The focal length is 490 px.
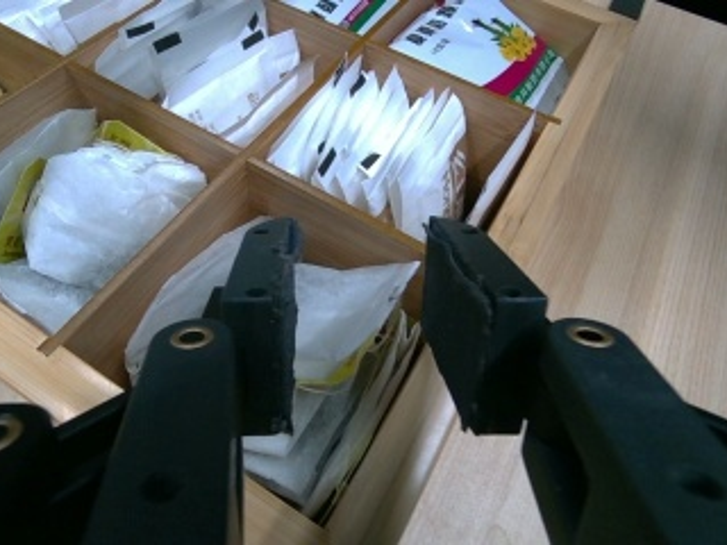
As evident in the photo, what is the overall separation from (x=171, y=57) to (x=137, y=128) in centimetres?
2.8

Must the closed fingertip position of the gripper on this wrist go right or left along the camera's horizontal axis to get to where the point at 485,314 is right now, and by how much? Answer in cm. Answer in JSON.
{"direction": "right", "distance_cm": 1.7}

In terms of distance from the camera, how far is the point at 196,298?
0.129m

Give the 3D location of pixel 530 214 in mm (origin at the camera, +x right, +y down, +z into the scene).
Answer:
(45, -16, 138)

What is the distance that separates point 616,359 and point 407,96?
126 millimetres

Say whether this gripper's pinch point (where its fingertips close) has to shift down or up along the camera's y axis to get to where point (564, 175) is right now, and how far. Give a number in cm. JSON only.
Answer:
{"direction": "up", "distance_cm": 3.0}

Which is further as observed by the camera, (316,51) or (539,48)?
(539,48)

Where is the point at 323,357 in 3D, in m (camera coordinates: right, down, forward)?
(-0.010, 0.021, 0.119)

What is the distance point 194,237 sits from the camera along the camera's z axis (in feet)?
0.424

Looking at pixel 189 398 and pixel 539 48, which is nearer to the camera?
pixel 189 398

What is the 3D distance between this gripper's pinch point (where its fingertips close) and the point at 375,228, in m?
0.022

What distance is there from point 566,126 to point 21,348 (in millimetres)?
163

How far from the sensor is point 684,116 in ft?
0.976

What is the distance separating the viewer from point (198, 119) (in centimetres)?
15.5

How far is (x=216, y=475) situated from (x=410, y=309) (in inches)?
3.47

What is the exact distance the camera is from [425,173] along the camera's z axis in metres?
0.152

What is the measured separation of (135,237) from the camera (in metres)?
0.133

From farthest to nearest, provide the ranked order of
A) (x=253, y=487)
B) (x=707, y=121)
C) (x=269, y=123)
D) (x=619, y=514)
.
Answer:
(x=707, y=121) > (x=269, y=123) > (x=253, y=487) > (x=619, y=514)

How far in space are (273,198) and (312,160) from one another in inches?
0.61

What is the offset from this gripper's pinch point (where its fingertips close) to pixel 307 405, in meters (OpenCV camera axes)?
(-0.015, 0.030, 0.008)

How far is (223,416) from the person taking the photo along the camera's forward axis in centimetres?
5.9

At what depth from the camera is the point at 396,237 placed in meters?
0.128

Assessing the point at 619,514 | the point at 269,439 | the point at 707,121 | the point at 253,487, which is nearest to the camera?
the point at 619,514

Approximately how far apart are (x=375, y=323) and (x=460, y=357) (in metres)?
0.040

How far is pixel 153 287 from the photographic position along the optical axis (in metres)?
0.121

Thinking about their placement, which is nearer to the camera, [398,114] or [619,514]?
[619,514]

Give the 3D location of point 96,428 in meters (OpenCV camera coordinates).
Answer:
(-0.037, 0.022, 0.065)
